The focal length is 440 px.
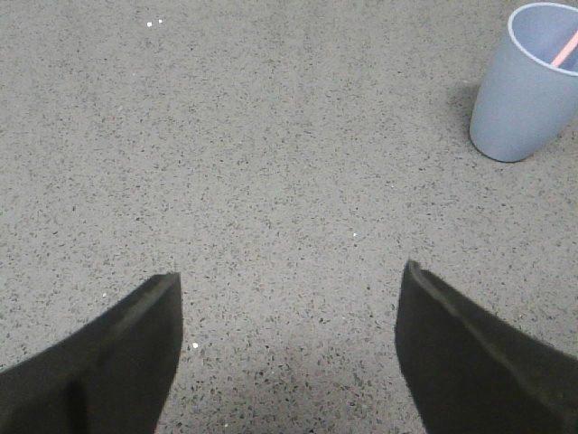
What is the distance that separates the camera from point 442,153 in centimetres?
37.5

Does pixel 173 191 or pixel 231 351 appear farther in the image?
pixel 173 191

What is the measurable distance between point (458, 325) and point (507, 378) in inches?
0.61

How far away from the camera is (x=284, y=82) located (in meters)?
0.416

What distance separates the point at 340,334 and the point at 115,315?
0.219 metres

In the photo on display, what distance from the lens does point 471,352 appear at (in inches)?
3.18

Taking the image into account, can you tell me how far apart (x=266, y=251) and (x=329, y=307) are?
0.194 feet

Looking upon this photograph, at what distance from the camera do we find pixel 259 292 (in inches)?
11.81

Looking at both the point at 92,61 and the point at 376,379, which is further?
the point at 92,61

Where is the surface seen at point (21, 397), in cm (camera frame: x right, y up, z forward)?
(-3.7, -2.7, 6.1)

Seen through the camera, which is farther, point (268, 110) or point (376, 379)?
point (268, 110)

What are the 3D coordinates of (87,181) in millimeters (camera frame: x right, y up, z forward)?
(-157, 12, 345)

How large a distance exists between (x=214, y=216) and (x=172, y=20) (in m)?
0.242

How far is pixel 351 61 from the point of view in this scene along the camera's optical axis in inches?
17.20

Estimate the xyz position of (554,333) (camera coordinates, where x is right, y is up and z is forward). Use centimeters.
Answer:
(17.4, -8.9, 29.3)

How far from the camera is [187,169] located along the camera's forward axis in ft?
1.164

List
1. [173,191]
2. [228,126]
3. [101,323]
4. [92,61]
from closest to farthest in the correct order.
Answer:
[101,323]
[173,191]
[228,126]
[92,61]

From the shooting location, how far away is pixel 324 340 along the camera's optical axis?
0.284m

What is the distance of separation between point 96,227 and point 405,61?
32.1cm

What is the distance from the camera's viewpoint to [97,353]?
7.5cm

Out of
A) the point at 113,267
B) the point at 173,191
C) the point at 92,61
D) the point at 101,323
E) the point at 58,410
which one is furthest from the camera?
the point at 92,61

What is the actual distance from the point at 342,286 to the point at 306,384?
0.069m

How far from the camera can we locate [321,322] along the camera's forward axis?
291 millimetres
